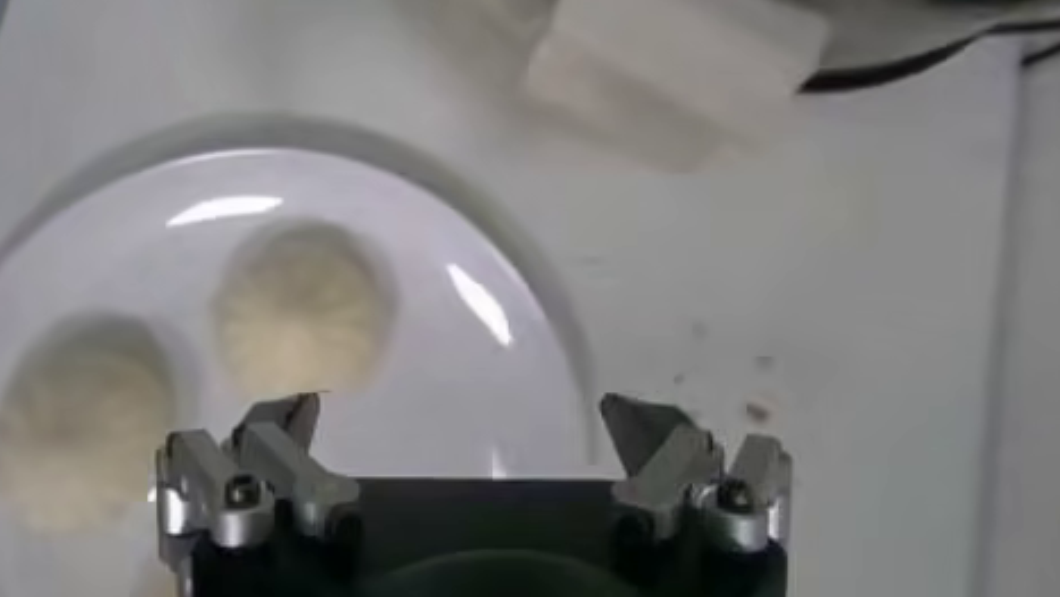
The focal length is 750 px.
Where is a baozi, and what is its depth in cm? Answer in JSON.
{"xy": [298, 305], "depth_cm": 37.8}
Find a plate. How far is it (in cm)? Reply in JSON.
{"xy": [443, 380], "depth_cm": 38.6}
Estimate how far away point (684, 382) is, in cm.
41.6
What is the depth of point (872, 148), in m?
0.453
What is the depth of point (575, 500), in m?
0.159
